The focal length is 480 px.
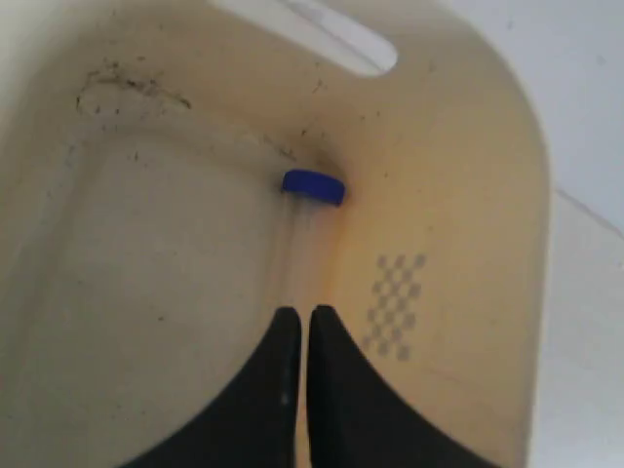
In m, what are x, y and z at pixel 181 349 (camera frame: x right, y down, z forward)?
(-0.064, 0.067, 0.239)

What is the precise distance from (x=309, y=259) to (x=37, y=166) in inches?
5.60

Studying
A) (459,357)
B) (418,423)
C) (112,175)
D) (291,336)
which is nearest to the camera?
(418,423)

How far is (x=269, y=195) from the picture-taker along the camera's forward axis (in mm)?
271

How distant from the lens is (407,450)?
0.202ft

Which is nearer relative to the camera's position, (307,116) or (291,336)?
(291,336)

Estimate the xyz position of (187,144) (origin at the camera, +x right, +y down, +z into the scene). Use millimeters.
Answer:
(-66, -37, 257)

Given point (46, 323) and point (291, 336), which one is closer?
point (291, 336)

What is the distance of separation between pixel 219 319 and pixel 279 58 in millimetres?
132

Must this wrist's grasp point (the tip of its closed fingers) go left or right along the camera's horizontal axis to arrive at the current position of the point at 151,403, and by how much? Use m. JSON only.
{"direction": "left", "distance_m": 0.075}

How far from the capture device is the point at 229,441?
6.4cm

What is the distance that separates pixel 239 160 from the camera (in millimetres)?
267

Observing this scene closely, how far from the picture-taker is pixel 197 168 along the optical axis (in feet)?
0.84

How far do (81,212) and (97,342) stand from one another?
62 mm

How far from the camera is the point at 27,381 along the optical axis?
21.2 cm

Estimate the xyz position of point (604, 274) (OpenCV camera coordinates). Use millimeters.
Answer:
(220, 46, 364)

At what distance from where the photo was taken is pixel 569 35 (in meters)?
0.23

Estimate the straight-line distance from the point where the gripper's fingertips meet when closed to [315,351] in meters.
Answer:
0.02

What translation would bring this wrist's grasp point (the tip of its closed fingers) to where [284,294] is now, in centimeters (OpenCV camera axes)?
(-1.4, 1.3, 14.4)

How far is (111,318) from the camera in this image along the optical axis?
229mm

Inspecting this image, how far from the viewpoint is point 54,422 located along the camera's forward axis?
0.21 m

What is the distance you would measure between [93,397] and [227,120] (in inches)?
5.86

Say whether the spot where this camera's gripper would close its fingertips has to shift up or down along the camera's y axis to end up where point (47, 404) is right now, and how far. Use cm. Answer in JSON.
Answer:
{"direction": "down", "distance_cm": 5.2}

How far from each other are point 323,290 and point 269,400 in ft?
0.65

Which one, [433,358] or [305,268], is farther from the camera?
[305,268]

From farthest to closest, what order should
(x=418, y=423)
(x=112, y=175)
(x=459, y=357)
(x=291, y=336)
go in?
(x=112, y=175) → (x=459, y=357) → (x=291, y=336) → (x=418, y=423)

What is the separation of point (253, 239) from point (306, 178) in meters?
0.04
